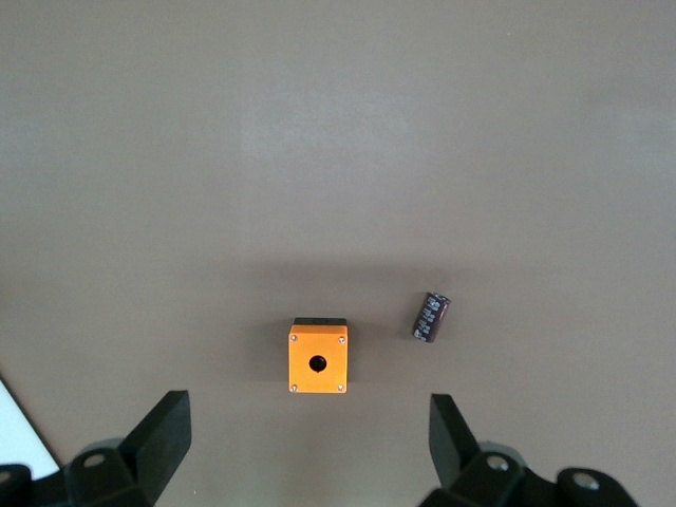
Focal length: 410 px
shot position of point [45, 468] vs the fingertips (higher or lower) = lower
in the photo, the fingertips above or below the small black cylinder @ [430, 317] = below
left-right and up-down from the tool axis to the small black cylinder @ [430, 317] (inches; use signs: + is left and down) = [-5.1, 2.5]
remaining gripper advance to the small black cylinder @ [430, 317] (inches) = 14.1
